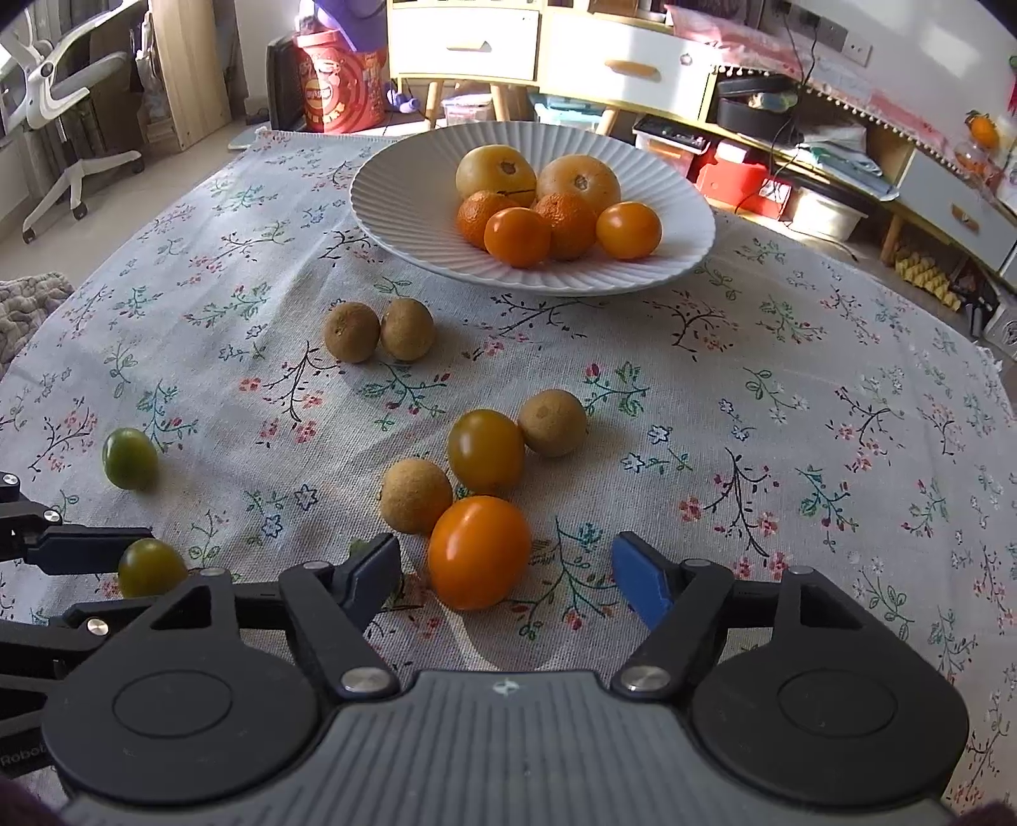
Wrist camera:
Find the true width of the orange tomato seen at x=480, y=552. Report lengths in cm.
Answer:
3.2cm
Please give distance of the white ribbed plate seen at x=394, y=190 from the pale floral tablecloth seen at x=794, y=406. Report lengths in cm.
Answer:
24.7cm
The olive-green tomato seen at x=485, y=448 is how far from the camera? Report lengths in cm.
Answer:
16.1cm
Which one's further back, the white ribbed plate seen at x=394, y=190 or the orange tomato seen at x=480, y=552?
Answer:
the white ribbed plate
